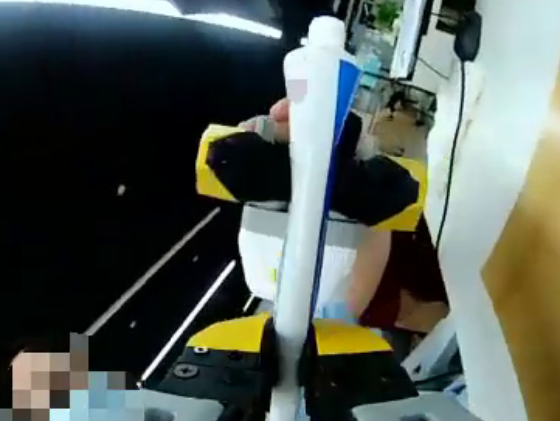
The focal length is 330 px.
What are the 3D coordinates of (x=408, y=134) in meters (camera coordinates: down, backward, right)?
(-1.024, -4.208, 1.785)

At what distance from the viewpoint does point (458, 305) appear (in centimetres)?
27.9

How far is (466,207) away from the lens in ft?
1.096

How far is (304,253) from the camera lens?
0.315ft

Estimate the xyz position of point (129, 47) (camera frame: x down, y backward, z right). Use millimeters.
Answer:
(-1297, -2249, -1259)

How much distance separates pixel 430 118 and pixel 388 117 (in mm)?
591

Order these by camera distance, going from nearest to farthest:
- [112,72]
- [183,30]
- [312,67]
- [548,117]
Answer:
[312,67] < [548,117] < [112,72] < [183,30]

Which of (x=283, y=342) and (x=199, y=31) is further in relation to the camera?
(x=199, y=31)

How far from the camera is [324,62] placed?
0.313 ft

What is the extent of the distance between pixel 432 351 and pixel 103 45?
2.644 meters

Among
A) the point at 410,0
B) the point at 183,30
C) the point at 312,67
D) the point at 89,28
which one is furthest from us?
the point at 183,30

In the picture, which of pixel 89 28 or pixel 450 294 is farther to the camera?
pixel 89 28

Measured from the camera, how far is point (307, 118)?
9.5 cm

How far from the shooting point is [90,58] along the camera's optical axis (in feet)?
6.378

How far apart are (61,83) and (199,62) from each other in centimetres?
175.1

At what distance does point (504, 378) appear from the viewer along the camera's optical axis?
15.6 cm

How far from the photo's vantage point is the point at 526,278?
14.3 cm

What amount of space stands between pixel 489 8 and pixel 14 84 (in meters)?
2.314

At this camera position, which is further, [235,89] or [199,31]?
[235,89]

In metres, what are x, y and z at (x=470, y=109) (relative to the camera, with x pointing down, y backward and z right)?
(-0.137, -0.395, 0.273)

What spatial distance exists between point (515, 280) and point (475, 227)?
154 mm

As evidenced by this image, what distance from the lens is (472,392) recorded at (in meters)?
0.187

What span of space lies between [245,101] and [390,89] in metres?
2.082
